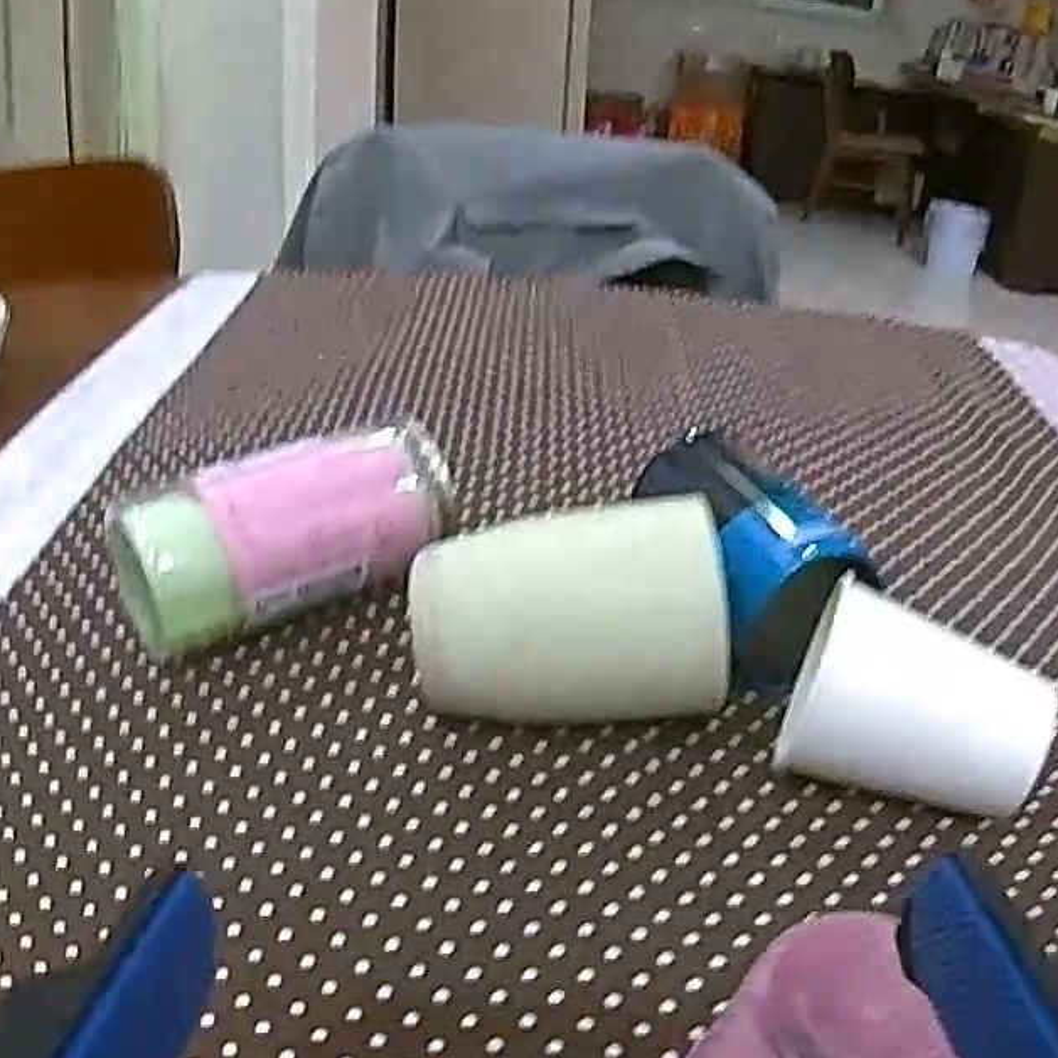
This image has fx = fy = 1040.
Which way does the white paper cup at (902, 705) travel if it's shoved inward, toward the photo's middle, left or right?
A: left
B: right
A
Would the test x < width / 2 evaluate to true for the white paper cup?
A: no
B: yes
A
